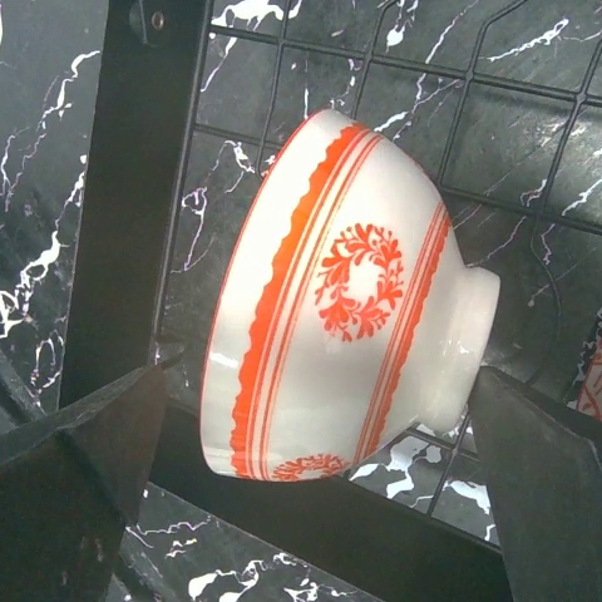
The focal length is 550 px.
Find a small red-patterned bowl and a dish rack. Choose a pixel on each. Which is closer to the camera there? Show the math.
Small red-patterned bowl: pixel (354, 325), depth ≈ 11.7 cm
Dish rack: pixel (567, 245), depth ≈ 19.7 cm
Comparison: 11.7 < 19.7
Answer: small red-patterned bowl
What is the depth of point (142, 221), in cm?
21.0
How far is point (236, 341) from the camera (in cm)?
11.2
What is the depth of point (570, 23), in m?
0.184
